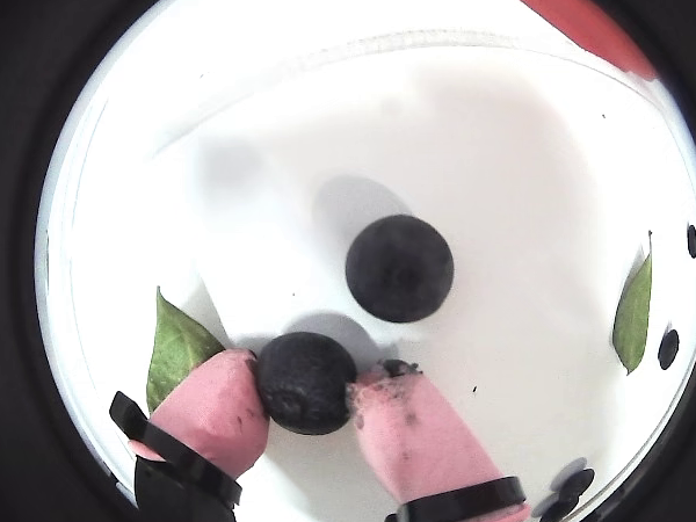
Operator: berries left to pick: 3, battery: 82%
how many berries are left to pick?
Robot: There are 3 berries left to pick.
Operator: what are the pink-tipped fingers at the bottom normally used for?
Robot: They're used to grip and pick up objects.
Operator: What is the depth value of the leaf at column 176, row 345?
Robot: The leaf at column 176, row 345 is at a depth of 116 mm.
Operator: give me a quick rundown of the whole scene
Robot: A gripper with two pink fingertips is holding a dark, round, blueberry-like item over a white surface. Another similar dark round item sits near the middle, with a green leaf on each side. There are a few small dark pieces along the right edge and something red in the top right corner.
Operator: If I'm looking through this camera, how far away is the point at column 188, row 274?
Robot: The point at column 188, row 274 appears at a camera distance of 116 mm.
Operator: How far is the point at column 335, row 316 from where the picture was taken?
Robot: The distance between the camera and the point at column 335, row 316 comes out to 118 mm.
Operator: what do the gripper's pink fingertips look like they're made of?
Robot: Soft rubber or silicone
